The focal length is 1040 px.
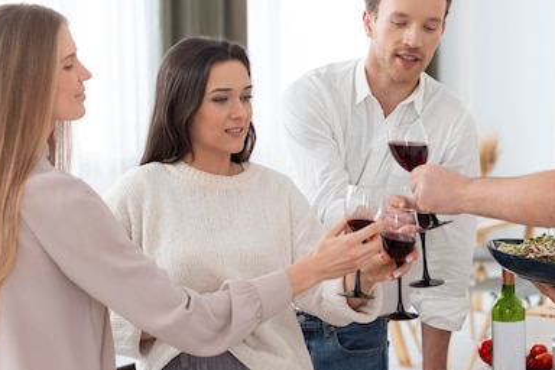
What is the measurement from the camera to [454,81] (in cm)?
784

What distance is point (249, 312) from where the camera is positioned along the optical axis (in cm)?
205

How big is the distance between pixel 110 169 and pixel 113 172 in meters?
0.02

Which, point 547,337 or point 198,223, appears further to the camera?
point 547,337

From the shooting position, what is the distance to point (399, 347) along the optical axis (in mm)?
6109

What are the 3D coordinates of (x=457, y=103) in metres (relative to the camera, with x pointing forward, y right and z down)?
(2.80, 0.49, -0.22)

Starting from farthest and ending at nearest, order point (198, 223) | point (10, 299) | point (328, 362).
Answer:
point (328, 362) > point (198, 223) > point (10, 299)

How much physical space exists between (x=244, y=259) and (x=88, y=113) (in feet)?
10.9

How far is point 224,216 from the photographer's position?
2326mm

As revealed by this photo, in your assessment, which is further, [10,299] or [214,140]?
[214,140]

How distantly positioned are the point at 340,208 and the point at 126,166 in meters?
3.14

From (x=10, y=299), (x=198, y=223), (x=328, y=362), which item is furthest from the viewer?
(x=328, y=362)

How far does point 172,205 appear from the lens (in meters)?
2.31

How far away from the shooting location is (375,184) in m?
2.79

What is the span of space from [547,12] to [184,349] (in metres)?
5.80

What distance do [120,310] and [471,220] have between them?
115cm

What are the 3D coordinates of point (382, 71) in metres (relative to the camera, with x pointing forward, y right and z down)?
(2.80, 0.28, -0.31)

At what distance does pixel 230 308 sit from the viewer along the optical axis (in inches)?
80.7

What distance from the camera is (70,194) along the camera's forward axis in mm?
1864

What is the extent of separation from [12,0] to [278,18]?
187cm

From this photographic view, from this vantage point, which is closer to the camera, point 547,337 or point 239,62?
point 239,62

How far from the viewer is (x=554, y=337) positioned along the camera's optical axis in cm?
247

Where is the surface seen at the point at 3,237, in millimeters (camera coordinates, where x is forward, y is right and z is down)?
(1820, -470, 91)
